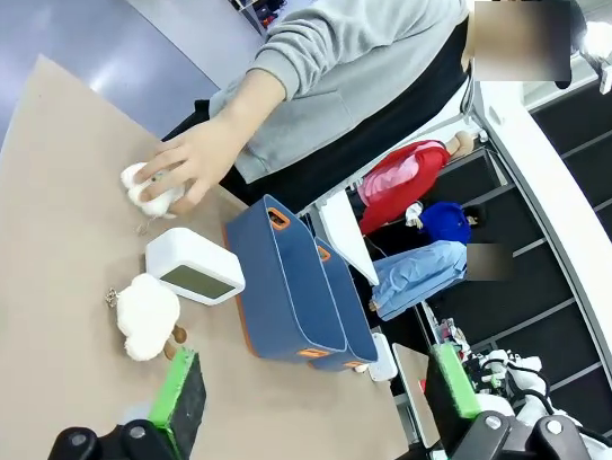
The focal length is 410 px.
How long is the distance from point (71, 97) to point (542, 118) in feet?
18.028

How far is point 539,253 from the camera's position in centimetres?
423.8

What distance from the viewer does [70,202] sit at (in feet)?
1.326

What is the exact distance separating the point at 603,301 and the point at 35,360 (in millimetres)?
4689

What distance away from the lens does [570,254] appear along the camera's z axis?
387.8 centimetres

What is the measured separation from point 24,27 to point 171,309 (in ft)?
6.267

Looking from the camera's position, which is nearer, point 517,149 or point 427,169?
point 427,169

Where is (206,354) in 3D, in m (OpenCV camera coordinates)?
(-0.132, 0.163, 0.511)

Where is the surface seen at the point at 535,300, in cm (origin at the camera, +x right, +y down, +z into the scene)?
(259.8, 77.8, 407.2)

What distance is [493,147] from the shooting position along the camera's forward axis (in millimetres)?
5066

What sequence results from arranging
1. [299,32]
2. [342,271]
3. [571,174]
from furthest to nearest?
[571,174]
[342,271]
[299,32]

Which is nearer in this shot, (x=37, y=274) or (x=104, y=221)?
(x=37, y=274)

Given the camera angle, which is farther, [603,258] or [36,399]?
[603,258]

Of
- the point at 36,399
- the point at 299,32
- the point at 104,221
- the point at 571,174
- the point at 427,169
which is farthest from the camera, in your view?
the point at 571,174

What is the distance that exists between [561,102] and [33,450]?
19.324ft

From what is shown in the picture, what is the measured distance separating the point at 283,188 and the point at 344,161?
0.153 meters

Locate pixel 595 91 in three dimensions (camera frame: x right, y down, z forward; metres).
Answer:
(3.808, -1.882, 4.238)

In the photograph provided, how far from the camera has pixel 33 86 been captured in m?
0.400

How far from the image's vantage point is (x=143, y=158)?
573mm

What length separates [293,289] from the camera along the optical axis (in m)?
0.819

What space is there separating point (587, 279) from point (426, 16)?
4.204 metres

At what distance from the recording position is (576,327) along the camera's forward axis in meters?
3.648

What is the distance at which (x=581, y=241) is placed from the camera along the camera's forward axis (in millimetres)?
3850
